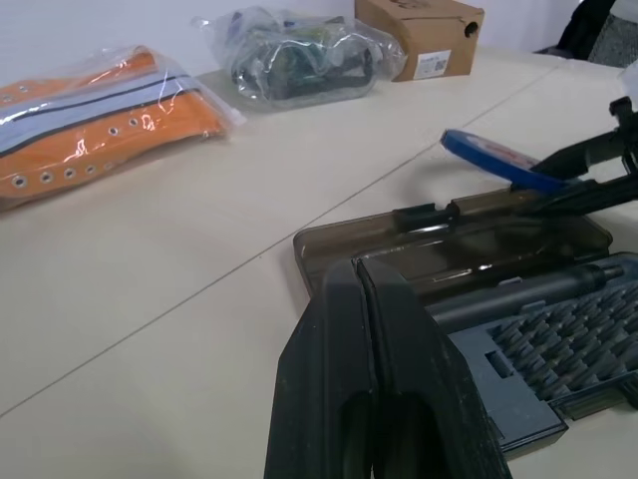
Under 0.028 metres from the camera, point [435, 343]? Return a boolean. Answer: False
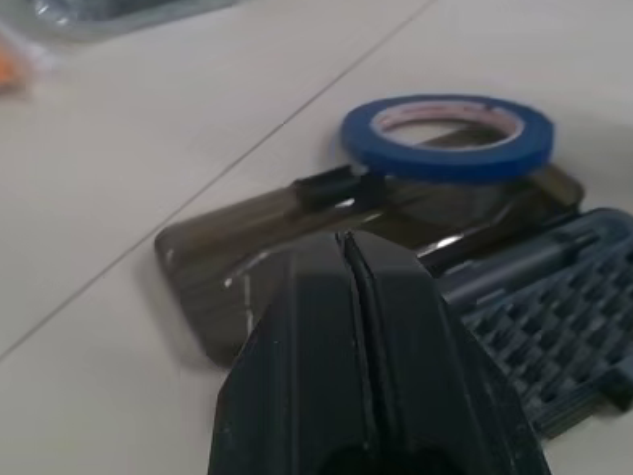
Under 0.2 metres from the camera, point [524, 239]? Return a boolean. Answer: False
